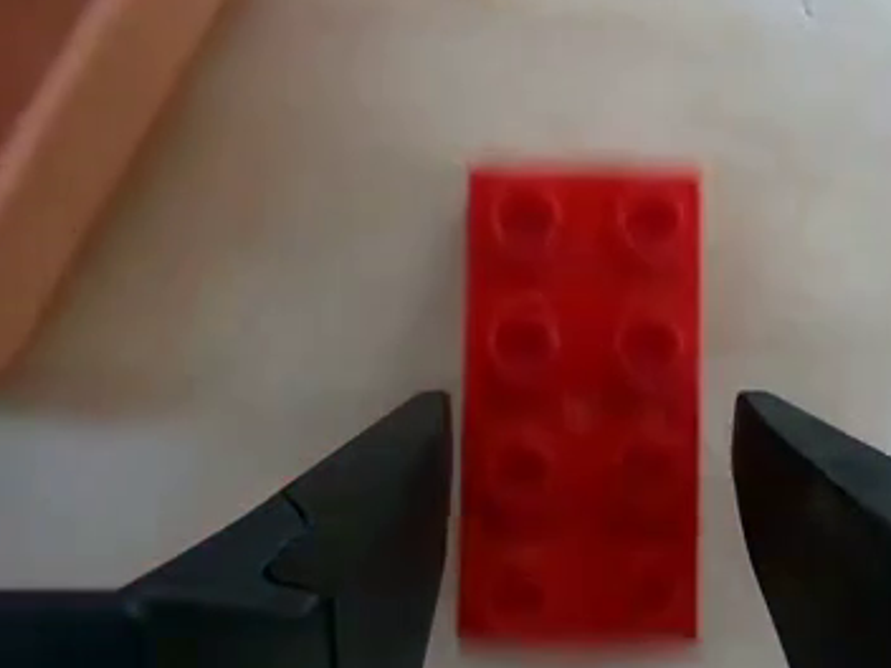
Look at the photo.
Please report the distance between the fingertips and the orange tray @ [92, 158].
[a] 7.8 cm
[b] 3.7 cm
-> [a] 7.8 cm
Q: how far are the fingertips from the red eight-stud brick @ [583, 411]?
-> 0.6 cm
